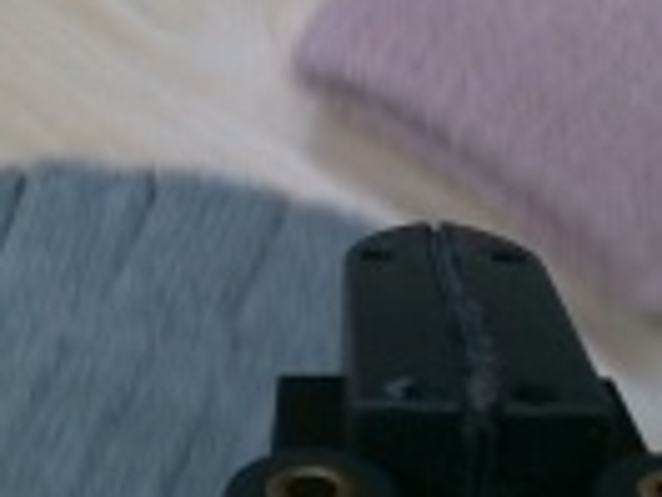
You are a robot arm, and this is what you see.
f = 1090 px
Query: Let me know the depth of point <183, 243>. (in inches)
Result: 7.1 inches
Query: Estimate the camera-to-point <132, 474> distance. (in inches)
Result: 6.4 inches
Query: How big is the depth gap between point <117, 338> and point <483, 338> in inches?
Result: 3.5 inches
